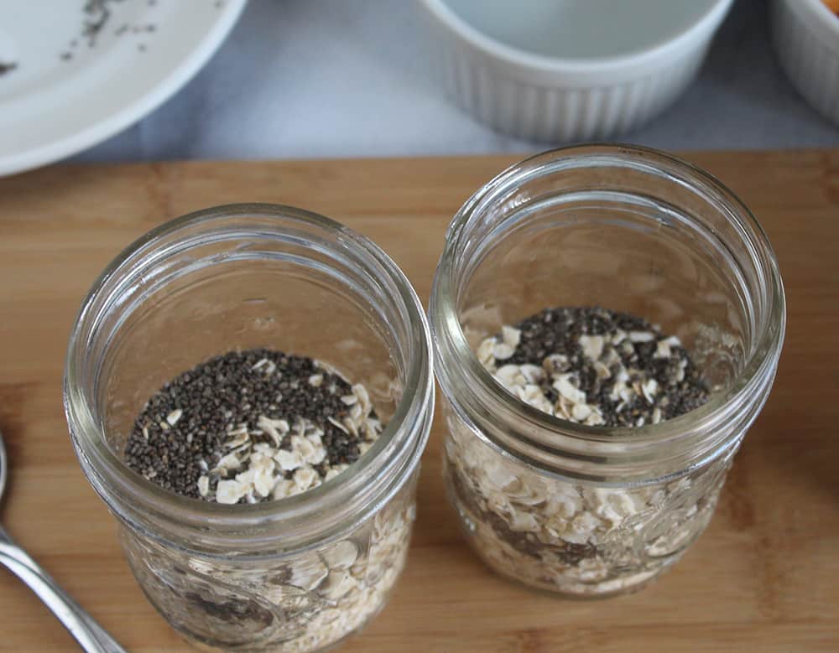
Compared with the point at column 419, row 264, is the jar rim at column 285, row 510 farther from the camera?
No

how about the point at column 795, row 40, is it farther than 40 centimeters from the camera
Yes

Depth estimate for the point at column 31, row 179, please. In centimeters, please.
51.5

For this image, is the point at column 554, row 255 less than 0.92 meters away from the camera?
Yes

